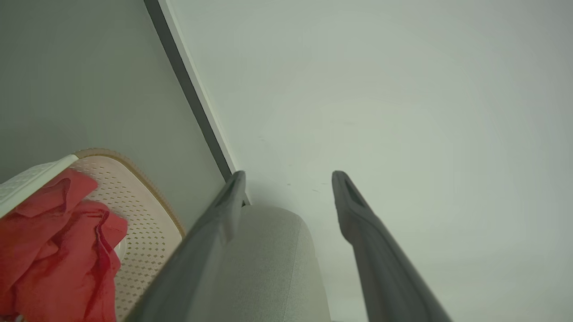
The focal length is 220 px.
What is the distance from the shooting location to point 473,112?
0.530 metres

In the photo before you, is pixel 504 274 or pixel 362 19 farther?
pixel 504 274

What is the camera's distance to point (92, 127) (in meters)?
0.426

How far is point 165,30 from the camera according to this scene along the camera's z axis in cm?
53.7

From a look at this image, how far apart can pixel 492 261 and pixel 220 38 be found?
1.081 metres

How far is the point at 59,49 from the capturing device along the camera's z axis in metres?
0.370

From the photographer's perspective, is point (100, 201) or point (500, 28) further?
point (500, 28)

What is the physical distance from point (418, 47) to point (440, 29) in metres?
0.052

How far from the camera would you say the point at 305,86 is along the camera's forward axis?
22.50 inches

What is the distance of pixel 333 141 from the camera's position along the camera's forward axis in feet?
2.124

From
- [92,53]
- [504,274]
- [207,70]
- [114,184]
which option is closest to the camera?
[114,184]

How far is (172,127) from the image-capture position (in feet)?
2.015

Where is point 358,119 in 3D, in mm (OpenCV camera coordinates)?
(194, -144, 601)

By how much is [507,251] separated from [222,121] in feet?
3.290

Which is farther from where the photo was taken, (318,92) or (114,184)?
(318,92)

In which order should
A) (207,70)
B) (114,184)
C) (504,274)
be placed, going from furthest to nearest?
(504,274) > (207,70) > (114,184)

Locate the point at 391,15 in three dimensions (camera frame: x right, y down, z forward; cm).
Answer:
(22.7, -34.3, 46.5)

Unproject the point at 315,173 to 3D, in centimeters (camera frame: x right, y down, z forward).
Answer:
(8.9, 0.8, 71.2)

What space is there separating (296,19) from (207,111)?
0.348 meters

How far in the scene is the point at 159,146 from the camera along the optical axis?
0.586 meters

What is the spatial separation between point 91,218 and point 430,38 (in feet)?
2.505

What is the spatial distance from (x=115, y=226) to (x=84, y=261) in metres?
0.072

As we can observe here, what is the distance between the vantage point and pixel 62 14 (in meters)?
0.372
